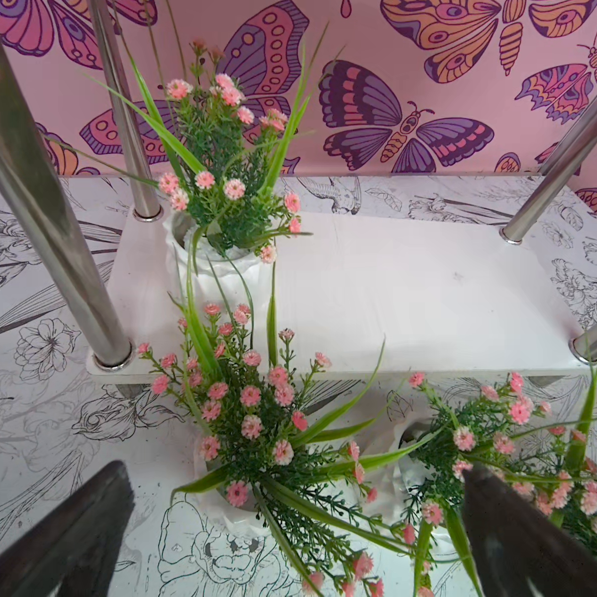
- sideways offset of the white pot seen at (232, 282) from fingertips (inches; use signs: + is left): +1.9
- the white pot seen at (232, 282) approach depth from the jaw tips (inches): 6.2
